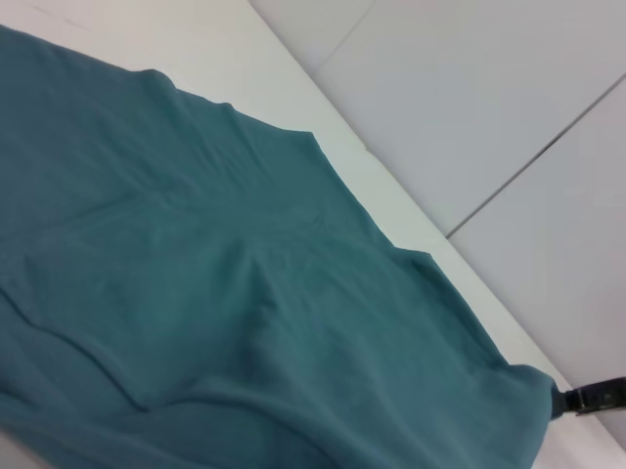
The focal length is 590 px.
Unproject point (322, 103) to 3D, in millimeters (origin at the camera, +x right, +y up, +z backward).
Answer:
(25, 222, -976)

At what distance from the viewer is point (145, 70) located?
513 mm

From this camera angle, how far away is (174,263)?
33.6cm

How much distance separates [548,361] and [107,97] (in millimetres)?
677

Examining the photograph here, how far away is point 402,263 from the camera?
625 mm

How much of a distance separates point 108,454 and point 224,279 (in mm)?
153

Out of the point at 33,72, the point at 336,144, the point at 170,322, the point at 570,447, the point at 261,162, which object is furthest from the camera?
the point at 336,144

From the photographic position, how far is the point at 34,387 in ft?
0.725

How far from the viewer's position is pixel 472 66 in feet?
3.031

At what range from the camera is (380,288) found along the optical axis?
53.7cm

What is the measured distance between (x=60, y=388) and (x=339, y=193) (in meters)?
0.453

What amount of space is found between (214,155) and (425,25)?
61.1cm

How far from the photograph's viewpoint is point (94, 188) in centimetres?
33.3

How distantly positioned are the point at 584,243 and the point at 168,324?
70.0 cm

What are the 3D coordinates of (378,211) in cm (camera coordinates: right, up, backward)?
(8.8, 3.3, -73.7)

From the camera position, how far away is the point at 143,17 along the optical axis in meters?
0.623

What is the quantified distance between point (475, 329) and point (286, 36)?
69.9 cm

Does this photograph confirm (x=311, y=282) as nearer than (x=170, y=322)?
No

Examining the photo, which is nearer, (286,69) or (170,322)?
(170,322)

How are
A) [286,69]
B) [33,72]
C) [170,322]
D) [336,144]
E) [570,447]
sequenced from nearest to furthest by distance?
[170,322]
[33,72]
[570,447]
[336,144]
[286,69]

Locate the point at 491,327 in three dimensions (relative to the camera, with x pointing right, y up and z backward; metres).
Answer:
(0.223, -0.108, -0.724)

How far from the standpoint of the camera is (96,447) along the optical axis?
21.9 cm

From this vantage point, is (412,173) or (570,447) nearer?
(570,447)
